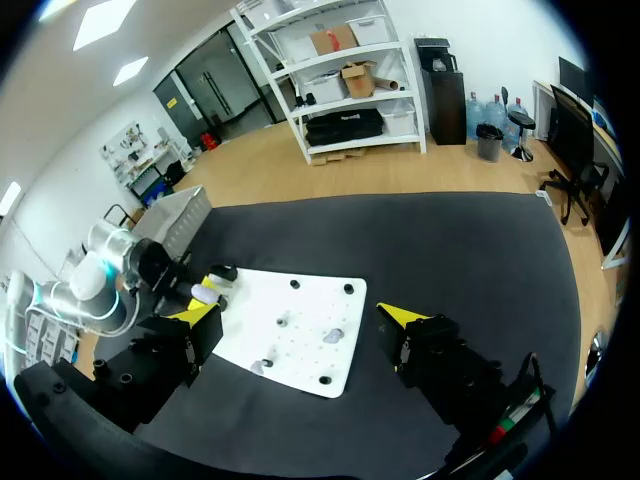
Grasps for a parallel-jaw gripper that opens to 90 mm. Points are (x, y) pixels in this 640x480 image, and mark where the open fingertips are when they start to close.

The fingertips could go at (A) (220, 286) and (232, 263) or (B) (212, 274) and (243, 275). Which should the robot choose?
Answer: A

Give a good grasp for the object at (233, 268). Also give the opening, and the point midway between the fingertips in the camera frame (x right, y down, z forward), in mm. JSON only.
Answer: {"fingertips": [[222, 288], [231, 262]], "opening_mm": 56, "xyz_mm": [-148, 76, 367]}

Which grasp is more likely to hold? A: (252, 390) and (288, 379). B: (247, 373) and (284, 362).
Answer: B

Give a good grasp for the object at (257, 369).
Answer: [[248, 374], [284, 364]]

